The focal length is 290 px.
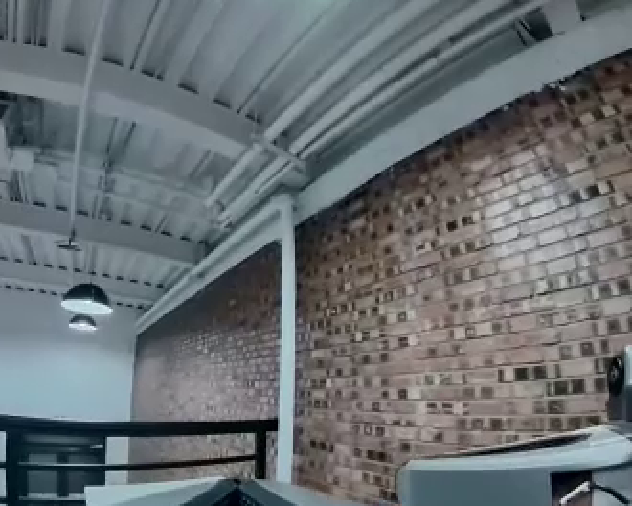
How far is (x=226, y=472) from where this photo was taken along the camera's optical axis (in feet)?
6.340

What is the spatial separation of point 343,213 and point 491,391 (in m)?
1.345

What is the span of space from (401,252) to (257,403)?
1.517 m

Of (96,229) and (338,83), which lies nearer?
(338,83)

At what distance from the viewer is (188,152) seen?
2.371m

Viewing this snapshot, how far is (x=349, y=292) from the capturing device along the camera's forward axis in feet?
5.775

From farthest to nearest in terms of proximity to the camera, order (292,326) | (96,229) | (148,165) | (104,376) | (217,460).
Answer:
(104,376) → (96,229) → (148,165) → (292,326) → (217,460)

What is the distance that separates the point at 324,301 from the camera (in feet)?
6.148

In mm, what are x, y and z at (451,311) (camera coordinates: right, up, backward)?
(616, -234, -1300)

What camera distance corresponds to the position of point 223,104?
2.026 m

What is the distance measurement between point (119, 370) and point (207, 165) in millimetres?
5432

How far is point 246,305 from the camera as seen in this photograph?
101.21 inches

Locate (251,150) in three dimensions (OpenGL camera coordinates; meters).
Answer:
(-0.384, 0.671, -1.883)

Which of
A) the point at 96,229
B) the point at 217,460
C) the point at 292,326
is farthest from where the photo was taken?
the point at 96,229

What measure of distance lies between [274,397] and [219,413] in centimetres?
89.2

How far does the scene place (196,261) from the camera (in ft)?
11.792

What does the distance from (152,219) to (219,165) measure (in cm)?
122.3

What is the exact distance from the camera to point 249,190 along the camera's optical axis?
7.416 ft

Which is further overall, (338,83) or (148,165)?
(148,165)

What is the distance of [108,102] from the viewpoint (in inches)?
56.60

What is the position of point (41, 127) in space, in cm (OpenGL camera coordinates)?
(-199.2, 117.2, -166.4)

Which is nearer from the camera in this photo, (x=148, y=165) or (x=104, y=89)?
(x=104, y=89)

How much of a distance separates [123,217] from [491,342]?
11.721ft
